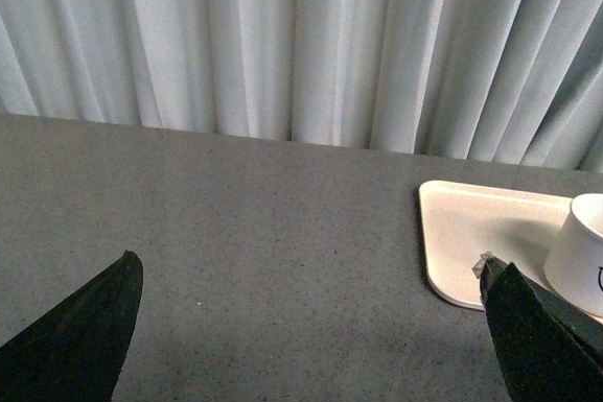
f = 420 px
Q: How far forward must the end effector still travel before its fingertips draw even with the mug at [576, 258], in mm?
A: 222
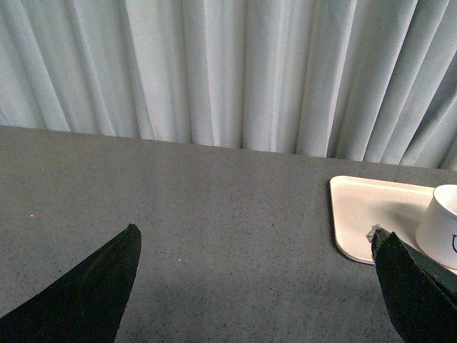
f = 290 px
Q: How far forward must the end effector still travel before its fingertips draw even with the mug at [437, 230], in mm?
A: 221
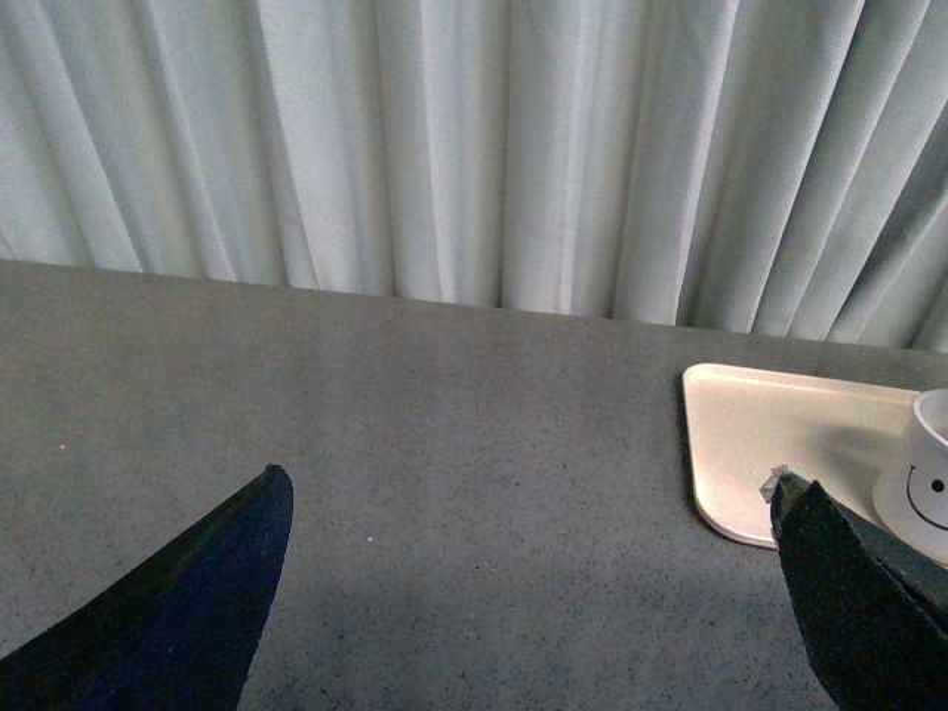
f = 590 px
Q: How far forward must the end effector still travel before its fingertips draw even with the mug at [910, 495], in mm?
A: 214
